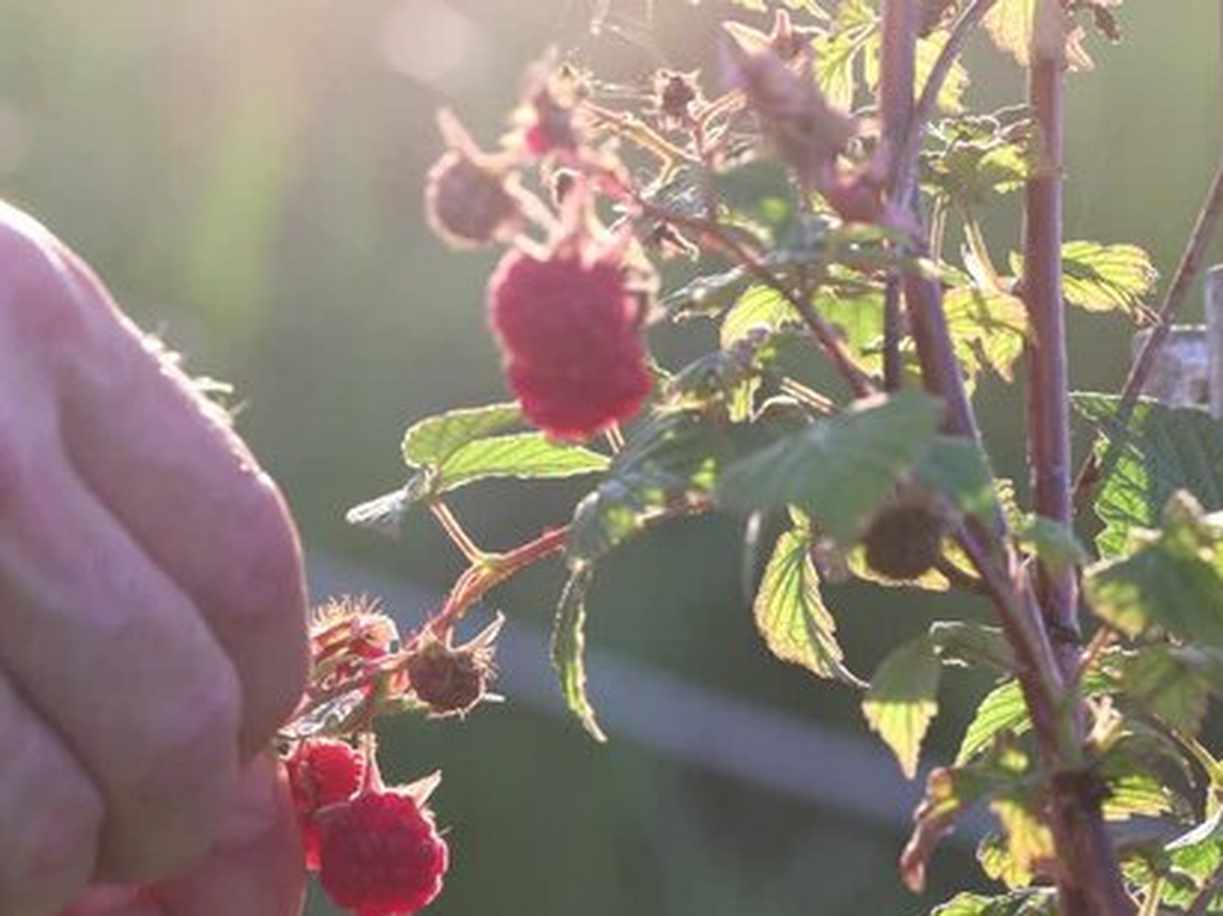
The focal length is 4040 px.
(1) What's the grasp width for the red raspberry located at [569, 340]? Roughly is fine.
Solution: 2 centimetres.
